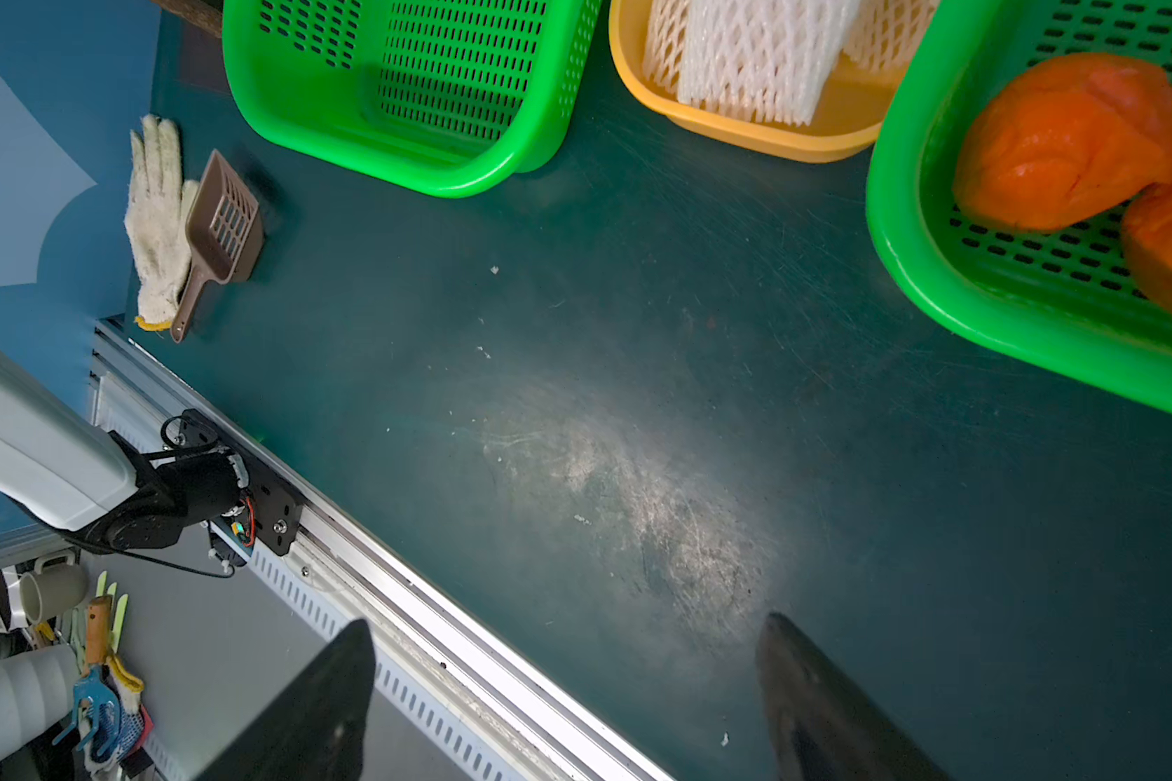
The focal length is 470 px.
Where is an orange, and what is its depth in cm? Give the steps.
Pixel: (1080, 133)
Edges: (1032, 68), (1095, 213)
Span in pixels = √((1095 - 1032)² + (213 - 68)²) = 158 px
True span ≈ 6.0 cm
Distance = focal length × true span / span in pixels = 470 × 6.0 / 158 = 17.8 cm
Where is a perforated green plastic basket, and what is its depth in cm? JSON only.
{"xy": [421, 86], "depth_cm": 38.2}
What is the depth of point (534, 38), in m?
0.338
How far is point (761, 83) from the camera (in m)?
0.212
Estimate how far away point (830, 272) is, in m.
0.277
